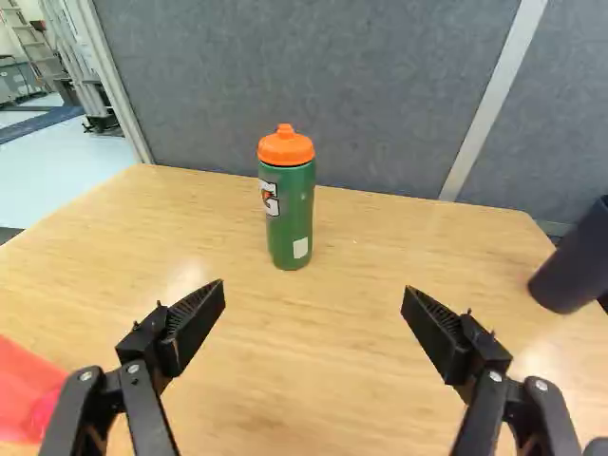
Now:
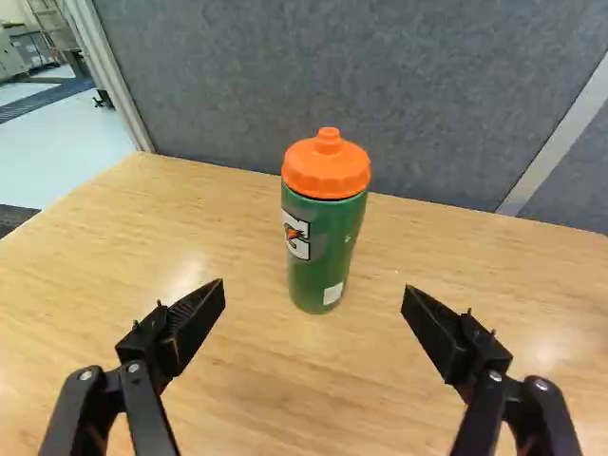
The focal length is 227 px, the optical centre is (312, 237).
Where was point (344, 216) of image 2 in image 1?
[299, 178]
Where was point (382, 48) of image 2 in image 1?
[334, 77]
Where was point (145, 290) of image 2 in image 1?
[153, 261]
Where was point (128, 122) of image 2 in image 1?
[131, 137]
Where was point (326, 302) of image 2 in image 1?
[296, 255]
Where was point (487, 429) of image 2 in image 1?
on the gripper
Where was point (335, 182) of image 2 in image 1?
[291, 154]
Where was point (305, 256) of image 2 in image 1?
[276, 213]
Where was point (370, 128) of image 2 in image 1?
[332, 137]
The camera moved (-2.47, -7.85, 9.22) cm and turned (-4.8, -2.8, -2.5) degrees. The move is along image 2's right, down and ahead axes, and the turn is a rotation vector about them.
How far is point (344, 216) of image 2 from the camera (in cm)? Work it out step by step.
Same point in image 1: (299, 178)
Lens distortion: small
Without the rotation = (299, 178) rotated by (4.8, 2.8, 2.5) degrees = (313, 157)
Disparity in y = 157 − 216 = -59 px
Pixels from centre = 157 − 237 = -80 px
Depth = (focal length × move down − pixels from centre × move ahead) ÷ disparity = (227 × (-7.85) − (-80) × 9.22) ÷ (-59) = (-1781.95 − (-737.6)) ÷ (-59) = -1044.35 ÷ (-59) = 17.7 cm
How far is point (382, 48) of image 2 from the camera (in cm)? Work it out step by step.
Same point in image 1: (334, 77)
Lens distortion: small
Without the rotation = (334, 77) rotated by (4.8, 2.8, 2.5) degrees = (355, 47)
Disparity in x = 355 − 382 = -27 px
Pixels from centre = 355 − 312 = 43 px
Depth = (focal length × move right − pixels from centre × move ahead) ÷ disparity = (227 × (-2.47) − 43 × 9.22) ÷ (-27) = (-560.69 − 396.46) ÷ (-27) = -957.15 ÷ (-27) = 35.4 cm
